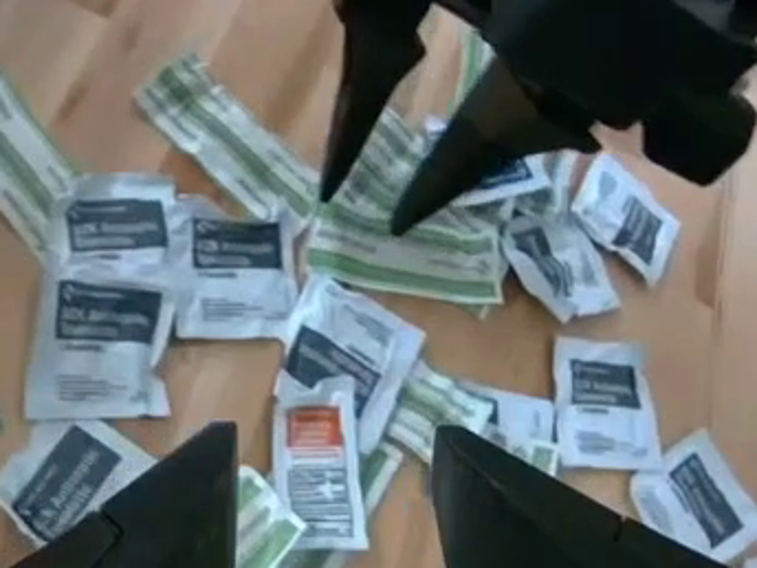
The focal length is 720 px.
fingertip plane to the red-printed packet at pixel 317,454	13.1 cm
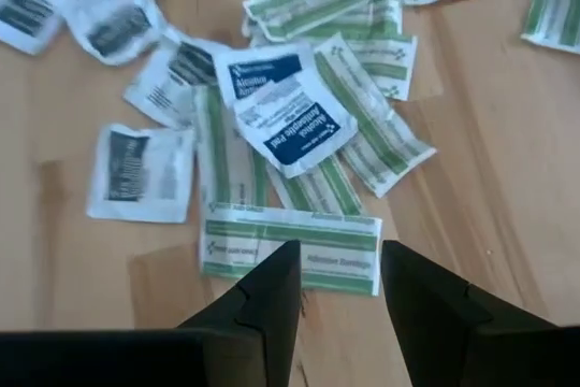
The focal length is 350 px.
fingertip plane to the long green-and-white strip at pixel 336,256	4.4 cm
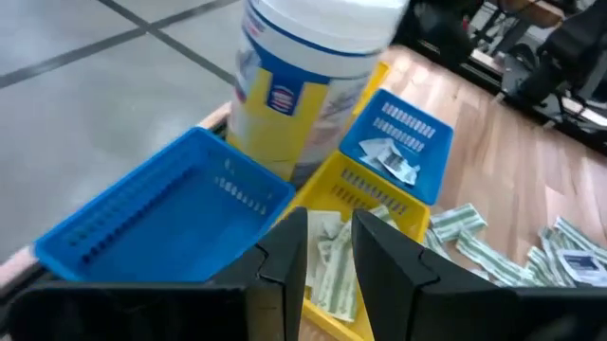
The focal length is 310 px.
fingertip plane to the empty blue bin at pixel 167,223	14.4 cm
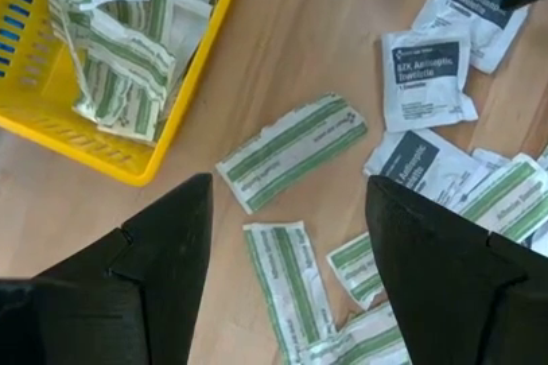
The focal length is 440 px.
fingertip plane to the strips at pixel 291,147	13.0 cm
